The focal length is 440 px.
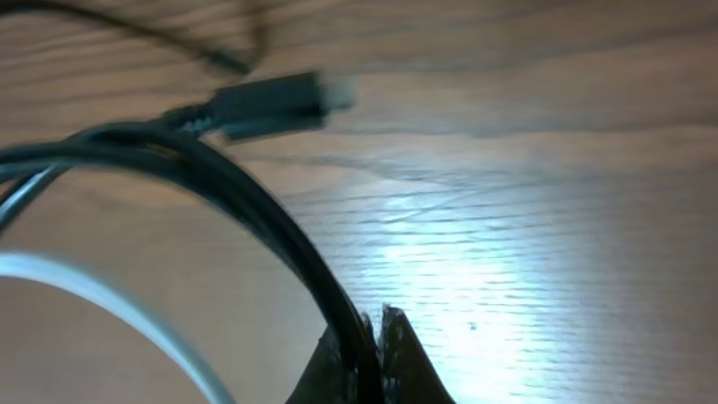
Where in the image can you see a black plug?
[273,100]

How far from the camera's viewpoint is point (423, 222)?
0.643 feet

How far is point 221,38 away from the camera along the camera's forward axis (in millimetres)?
194

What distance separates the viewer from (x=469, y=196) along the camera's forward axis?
0.185 meters

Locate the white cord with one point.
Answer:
[133, 315]

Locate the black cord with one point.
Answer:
(241,188)

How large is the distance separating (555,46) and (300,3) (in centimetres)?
10.0

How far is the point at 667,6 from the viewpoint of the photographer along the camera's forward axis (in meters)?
0.141

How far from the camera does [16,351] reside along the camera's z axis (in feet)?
1.137

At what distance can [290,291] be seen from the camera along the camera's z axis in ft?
0.771

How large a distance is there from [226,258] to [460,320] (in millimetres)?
127

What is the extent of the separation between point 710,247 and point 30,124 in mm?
339

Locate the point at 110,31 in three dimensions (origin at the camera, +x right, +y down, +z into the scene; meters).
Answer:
(-0.121, -0.083, 0.210)

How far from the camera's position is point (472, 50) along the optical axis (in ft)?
0.539

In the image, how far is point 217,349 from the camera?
0.887 ft

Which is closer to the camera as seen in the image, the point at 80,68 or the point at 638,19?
the point at 638,19

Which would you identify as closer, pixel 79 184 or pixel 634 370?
pixel 634 370

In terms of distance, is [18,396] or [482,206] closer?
[482,206]

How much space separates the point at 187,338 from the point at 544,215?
8.75 inches

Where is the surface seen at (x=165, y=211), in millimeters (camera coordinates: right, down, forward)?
(-107, 5, 242)
